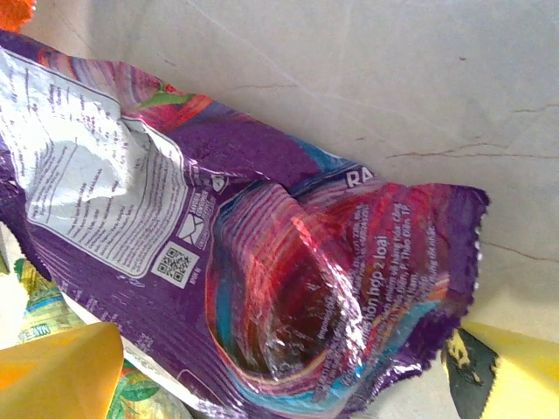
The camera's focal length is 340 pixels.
Q: dist the spot at pixel (46, 401) to the spot at pixel (258, 258)?
A) 9 cm B) 5 cm
A: B
Q: How far are the spot at pixel (26, 55) and the spot at pixel (431, 99) from each other?
A) 6 cm B) 10 cm
A: B
Q: What's the length of the vector from the spot at pixel (323, 254) to the spot at pixel (492, 70)?
A) 11 cm B) 5 cm C) 2 cm
A: B
Q: How far does the spot at pixel (26, 55) lie from the point of view of this shot?
A) 5 cm B) 8 cm
A: B
Q: What's the range from the camera to the spot at pixel (323, 254)?
A) 4 cm B) 15 cm C) 30 cm D) 7 cm
A: D
Q: Guess how far the spot at pixel (195, 147) is from the lens.
A) 5 cm B) 9 cm C) 3 cm
A: B
